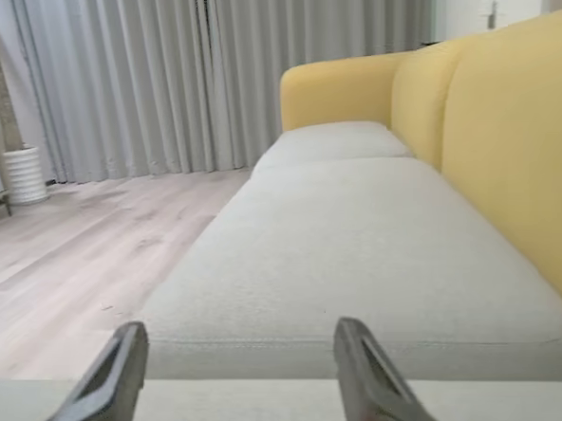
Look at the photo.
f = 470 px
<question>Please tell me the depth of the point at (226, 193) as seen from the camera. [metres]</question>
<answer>2.832 metres or so.</answer>
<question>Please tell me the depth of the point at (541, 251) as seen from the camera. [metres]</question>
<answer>0.700 metres or so.</answer>
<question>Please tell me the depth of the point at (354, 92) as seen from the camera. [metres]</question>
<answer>2.659 metres or so.</answer>
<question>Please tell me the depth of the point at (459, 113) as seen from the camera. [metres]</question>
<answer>1.287 metres or so.</answer>
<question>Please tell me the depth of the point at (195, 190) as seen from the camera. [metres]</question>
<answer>3.040 metres or so.</answer>
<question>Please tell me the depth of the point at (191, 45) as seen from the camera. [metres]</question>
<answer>3.550 metres or so.</answer>
